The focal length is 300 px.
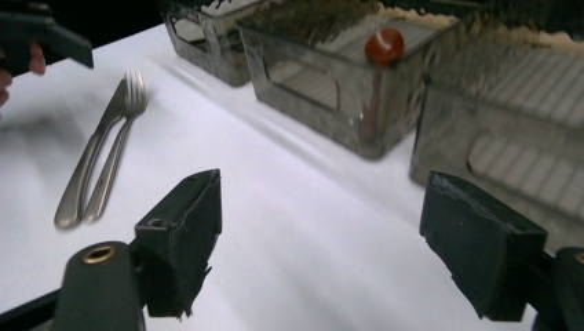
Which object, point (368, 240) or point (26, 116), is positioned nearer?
point (368, 240)

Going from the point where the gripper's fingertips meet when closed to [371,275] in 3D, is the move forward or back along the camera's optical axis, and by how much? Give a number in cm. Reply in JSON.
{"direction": "forward", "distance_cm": 5.3}

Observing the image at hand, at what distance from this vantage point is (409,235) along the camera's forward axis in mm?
178

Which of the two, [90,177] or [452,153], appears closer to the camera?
[452,153]

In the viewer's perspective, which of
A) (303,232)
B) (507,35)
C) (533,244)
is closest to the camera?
(533,244)

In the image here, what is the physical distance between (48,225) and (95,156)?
0.07 metres

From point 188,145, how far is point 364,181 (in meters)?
0.16

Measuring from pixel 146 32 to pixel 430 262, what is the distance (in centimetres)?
54.3

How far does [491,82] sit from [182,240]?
30.5 cm

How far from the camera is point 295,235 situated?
7.47 inches

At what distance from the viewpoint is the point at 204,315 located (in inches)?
6.41

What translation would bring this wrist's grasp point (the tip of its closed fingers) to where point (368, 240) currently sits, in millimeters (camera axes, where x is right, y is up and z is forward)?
(37, -39, 67)

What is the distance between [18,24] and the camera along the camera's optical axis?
24.7 centimetres

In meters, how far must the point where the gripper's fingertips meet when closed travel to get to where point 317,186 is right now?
0.10

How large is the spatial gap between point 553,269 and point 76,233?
0.26m

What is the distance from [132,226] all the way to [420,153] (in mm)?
203

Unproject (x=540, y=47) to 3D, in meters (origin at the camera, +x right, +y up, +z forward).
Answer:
(0.258, 0.122, 0.308)

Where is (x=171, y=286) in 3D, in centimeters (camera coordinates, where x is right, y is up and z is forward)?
(-2.6, -2.6, 6.5)

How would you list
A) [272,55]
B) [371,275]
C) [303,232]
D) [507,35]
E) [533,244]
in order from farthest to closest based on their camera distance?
1. [507,35]
2. [272,55]
3. [303,232]
4. [371,275]
5. [533,244]

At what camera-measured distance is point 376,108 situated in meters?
0.20

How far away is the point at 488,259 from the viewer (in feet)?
0.23

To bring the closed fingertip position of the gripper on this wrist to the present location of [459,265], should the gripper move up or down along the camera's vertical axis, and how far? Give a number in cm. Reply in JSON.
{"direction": "down", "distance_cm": 2.1}

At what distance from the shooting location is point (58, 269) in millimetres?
196

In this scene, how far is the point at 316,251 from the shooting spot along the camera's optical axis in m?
0.18

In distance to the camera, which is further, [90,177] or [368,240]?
[90,177]

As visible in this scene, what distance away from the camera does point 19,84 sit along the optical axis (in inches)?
16.25

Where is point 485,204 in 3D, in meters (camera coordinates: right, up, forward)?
(0.048, -0.010, 0.074)
